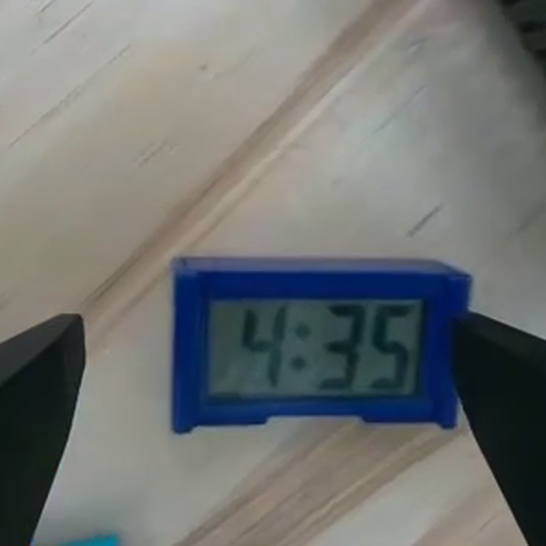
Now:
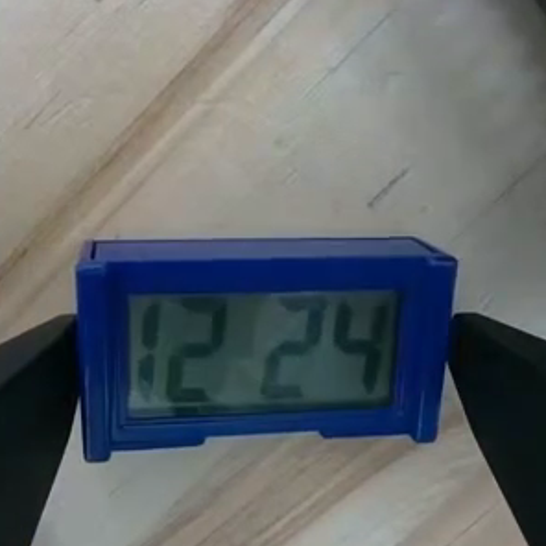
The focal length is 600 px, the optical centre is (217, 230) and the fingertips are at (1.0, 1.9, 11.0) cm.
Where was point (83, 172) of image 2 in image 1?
[184, 200]
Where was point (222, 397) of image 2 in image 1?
[282, 385]
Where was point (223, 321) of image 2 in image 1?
[284, 323]
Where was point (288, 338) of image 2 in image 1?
[336, 338]
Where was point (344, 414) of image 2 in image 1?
[380, 402]
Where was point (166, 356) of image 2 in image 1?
[239, 350]
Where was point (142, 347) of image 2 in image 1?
[220, 342]
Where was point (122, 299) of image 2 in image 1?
[206, 302]
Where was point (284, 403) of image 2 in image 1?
[332, 391]
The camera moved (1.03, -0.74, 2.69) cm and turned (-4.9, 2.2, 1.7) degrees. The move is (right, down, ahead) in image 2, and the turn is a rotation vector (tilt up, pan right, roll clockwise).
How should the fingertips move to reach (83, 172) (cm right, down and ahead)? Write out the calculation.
Same point in image 1: (184, 200)
Lens distortion: small
Corrected for the turn = (184, 200) rotated by (4.9, -2.2, -1.7) degrees = (159, 149)
Disparity in x = 159 − 83 = 76 px
Pixels from centre = 159 − 217 = -58 px
Depth = (focal length × move right − pixels from centre × move ahead) / disparity = (600 × 1.03 − (-58) × 2.69) / 76 = (618 − (-156.02)) / 76 = 774.02 / 76 = 10.2 cm
Right of the camera = (x − centre x) × depth / focal length = (83 − 217) × 10.2 / 600 = -2.3 cm
Down from the camera = (y − centre y) × depth / focal length = (172 − 230) × 10.2 / 600 = -1.0 cm
Offset = (right, down, depth) − fingertips = (-2.3, -1.0, 10.2) − (1.0, 1.9, 11.0) = (-3.3, -2.9, -0.8) cm
Between the fingers? no
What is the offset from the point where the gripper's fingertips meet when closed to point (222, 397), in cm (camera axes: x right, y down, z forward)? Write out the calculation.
Same point in image 1: (282, 385)
Lens distortion: small
Corrected for the turn = (282, 385) rotated by (4.9, -2.2, -1.7) degrees = (262, 329)
Disparity in y = 329 − 397 = -68 px
Pixels from centre = 329 − 230 = 99 px
Depth = (focal length × move down − pixels from centre × move ahead) / disparity = (600 × (-0.74) − 99 × 2.69) / (-68) = (-444 − 266.31) / (-68) = -710.31 / (-68) = 10.4 cm
Right of the camera = (x − centre x) × depth / focal length = (222 − 217) × 10.4 / 600 = 0.1 cm
Down from the camera = (y − centre y) × depth / focal length = (397 − 230) × 10.4 / 600 = 2.9 cm
Offset = (right, down, depth) − fingertips = (0.1, 2.9, 10.4) − (1.0, 1.9, 11.0) = (-0.9, 1.0, -0.6) cm
Between the fingers? yes
